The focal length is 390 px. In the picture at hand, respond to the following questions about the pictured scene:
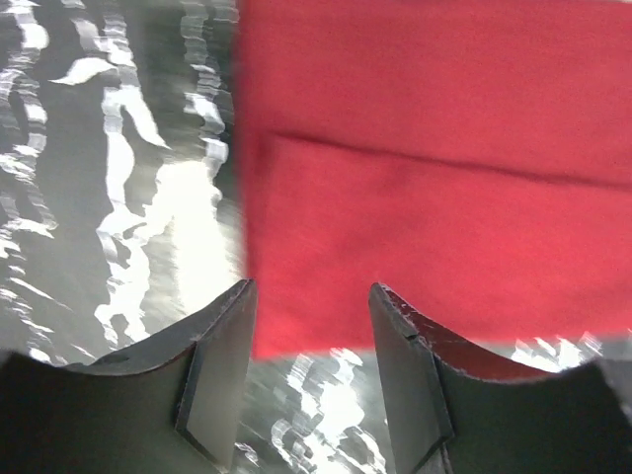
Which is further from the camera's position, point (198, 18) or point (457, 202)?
point (457, 202)

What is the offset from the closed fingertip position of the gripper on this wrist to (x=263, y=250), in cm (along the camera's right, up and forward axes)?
(-2.9, 1.4, 7.0)

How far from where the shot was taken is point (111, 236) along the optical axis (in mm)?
202

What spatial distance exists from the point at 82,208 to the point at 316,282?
0.432 feet

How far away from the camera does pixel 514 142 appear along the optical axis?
0.221 meters

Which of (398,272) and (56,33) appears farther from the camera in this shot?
(398,272)

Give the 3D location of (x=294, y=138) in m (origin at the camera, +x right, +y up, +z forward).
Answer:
(-0.012, 0.053, 0.200)

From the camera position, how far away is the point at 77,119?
0.588 ft

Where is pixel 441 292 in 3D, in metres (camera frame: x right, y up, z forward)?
(0.081, -0.034, 0.251)

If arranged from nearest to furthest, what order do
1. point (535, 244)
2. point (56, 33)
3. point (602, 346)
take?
1. point (56, 33)
2. point (535, 244)
3. point (602, 346)

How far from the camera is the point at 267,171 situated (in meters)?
0.204

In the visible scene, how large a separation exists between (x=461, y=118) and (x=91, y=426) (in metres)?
0.215

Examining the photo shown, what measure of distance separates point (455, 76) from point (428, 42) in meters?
0.023

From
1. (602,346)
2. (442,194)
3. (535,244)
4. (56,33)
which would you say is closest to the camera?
(56,33)

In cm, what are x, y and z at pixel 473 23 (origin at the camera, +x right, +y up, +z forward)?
(7.9, 11.0, 19.3)

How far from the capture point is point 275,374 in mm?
254

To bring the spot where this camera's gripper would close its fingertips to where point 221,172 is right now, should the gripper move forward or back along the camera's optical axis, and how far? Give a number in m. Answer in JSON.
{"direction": "forward", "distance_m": 0.051}

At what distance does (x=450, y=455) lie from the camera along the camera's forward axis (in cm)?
6.7

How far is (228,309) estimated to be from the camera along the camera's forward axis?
11.0 cm

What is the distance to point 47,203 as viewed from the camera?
0.625 feet

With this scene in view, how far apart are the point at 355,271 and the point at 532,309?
0.138 meters

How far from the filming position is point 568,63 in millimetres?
209

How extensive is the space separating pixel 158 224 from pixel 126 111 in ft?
0.191

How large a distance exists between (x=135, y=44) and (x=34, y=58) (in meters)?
0.044

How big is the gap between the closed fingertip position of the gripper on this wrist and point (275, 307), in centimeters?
9.1

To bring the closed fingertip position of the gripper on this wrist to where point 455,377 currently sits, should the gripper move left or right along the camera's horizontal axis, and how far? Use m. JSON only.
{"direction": "right", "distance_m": 0.024}

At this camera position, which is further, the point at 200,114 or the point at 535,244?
the point at 535,244
